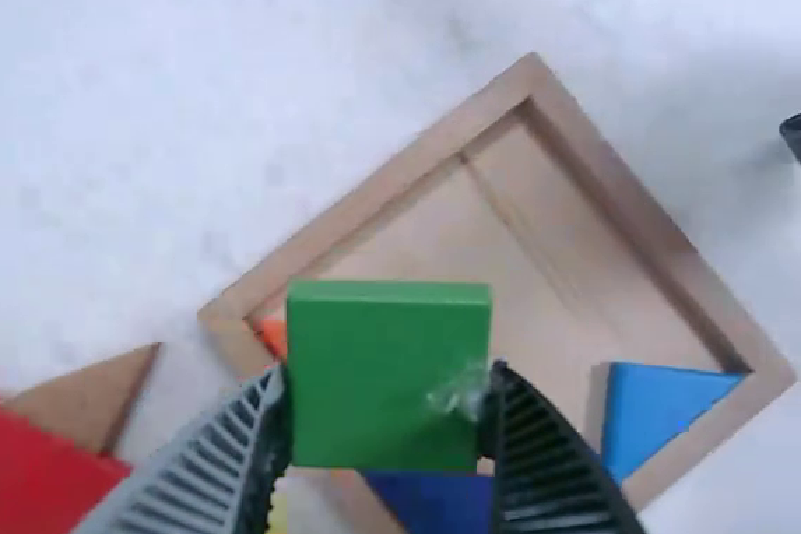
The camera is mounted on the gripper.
Q: need width of the green square at [387, 373]
(Unit: cm) Number only.
A: 3.8
Q: Which is at a greater distance from the camera, the green square at [387, 373] or the red triangle at [11, 478]?
A: red triangle
Q: How far back from the lens is the wood-coloured triangle at [90, 394]? (Unit: cm) Number only.
A: 18.4
